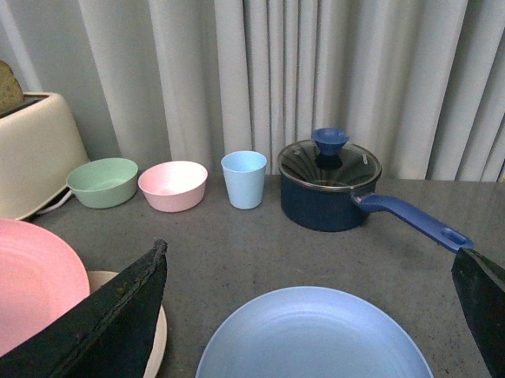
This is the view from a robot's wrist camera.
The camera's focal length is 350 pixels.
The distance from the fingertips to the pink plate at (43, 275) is 41.4 centimeters.
